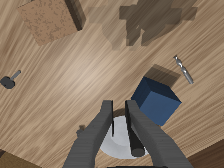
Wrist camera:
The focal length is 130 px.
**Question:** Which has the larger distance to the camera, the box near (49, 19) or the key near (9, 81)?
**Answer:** The key.

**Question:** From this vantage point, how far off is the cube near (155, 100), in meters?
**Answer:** 0.214 m.

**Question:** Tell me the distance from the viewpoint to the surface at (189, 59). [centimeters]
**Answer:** 24.1 cm.

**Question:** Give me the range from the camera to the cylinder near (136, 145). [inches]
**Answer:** 10.6 in.

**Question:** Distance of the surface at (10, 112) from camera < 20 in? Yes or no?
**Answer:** Yes.

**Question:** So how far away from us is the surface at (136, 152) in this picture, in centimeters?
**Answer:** 27.0 cm.

